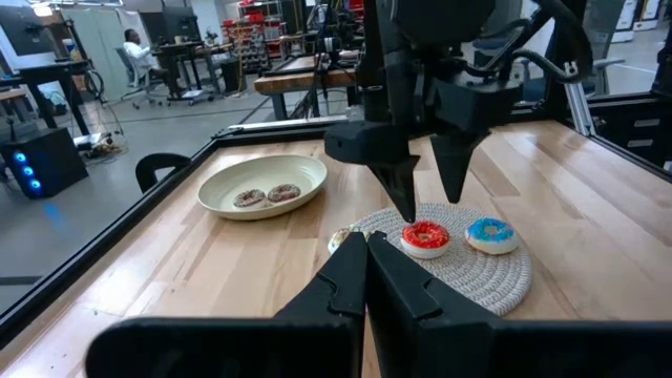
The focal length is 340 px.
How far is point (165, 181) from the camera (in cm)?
60.2
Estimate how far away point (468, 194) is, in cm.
47.9
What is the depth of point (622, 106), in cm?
71.5
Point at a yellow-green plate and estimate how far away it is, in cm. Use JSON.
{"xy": [227, 180], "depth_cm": 58.0}
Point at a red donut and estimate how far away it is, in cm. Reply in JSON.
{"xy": [426, 236], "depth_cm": 36.1}
